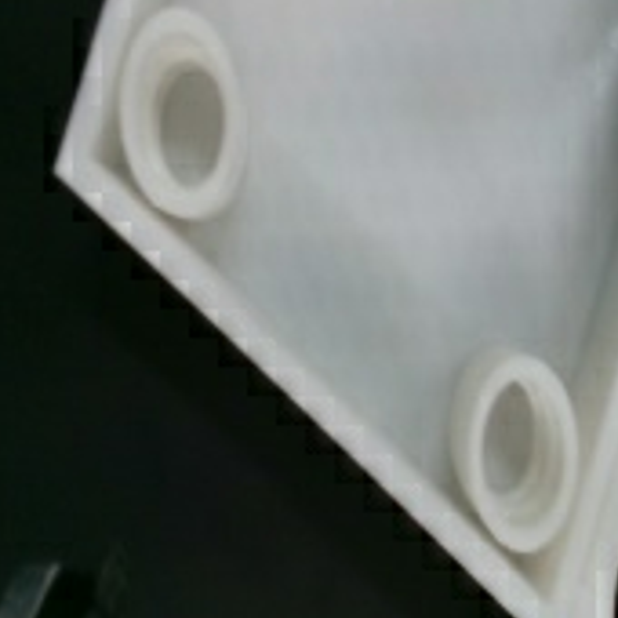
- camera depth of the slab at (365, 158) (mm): 194
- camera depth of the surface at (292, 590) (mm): 198
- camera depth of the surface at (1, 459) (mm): 196
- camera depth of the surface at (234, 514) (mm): 197
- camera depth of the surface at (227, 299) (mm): 167
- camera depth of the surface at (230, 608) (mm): 198
